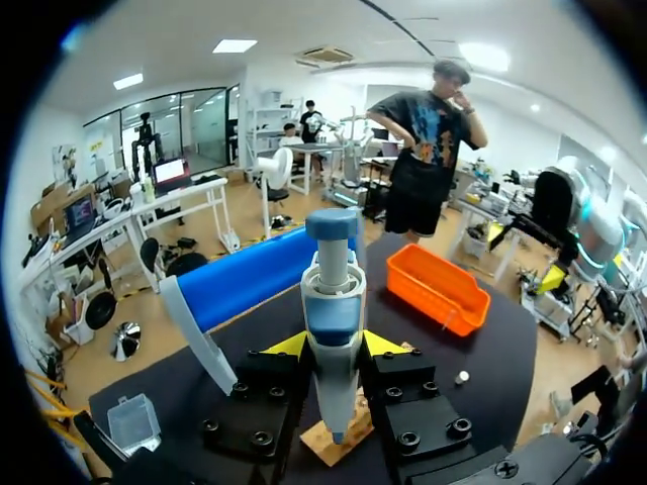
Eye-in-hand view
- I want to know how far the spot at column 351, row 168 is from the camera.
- 2.85 m
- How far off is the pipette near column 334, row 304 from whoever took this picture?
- 0.07 m
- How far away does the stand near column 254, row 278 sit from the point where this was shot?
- 0.24 m
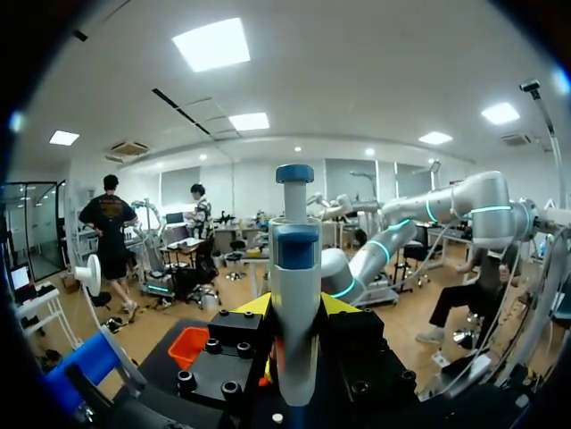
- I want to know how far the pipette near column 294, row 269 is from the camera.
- 0.09 m
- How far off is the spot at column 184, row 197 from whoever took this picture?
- 5.14 m
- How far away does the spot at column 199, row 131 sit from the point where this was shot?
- 2.85 m
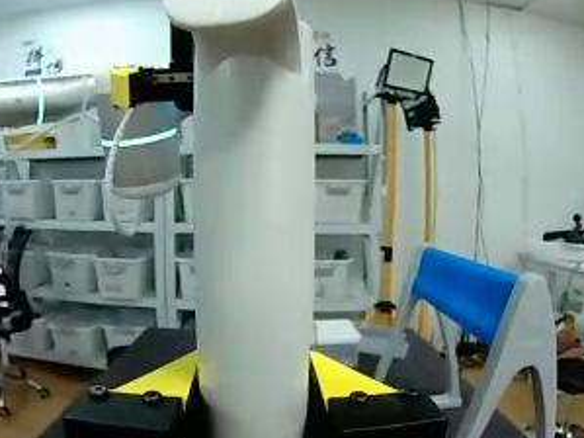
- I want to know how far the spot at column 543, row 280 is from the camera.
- 0.30 m
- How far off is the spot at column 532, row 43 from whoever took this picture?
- 2.70 m
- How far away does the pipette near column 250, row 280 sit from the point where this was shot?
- 0.08 m
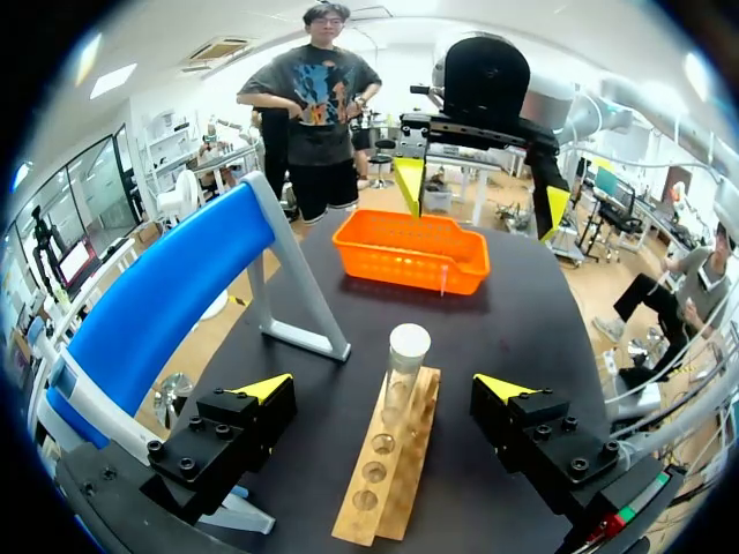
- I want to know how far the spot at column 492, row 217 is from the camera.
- 2.42 m
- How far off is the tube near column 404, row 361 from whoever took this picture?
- 0.13 m
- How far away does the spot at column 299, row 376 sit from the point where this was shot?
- 0.34 m
